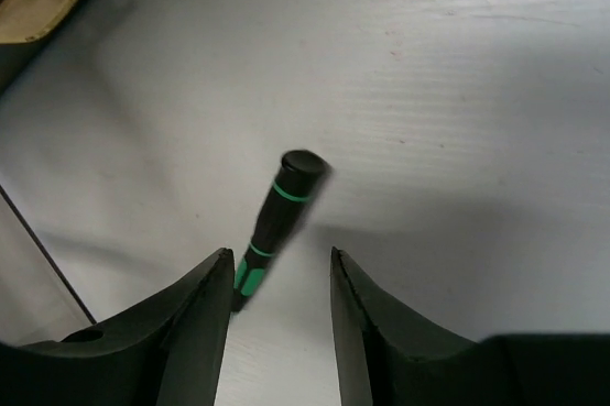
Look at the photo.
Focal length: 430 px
- In a 180-degree rotated copy of this photo, is the gripper to the left of the brass knob?
- Yes
- Sweeping your eyes across from the right edge, would the brass knob be seen after or before the midpoint?
- After
